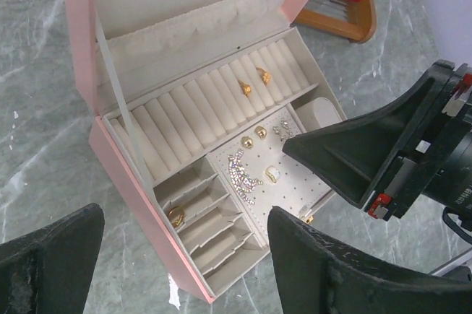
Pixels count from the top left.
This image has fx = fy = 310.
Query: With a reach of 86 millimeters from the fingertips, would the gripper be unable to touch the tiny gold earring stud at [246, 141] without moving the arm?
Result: Yes
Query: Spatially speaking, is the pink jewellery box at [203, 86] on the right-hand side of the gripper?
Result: Yes
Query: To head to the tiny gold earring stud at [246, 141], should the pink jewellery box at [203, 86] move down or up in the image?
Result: Down
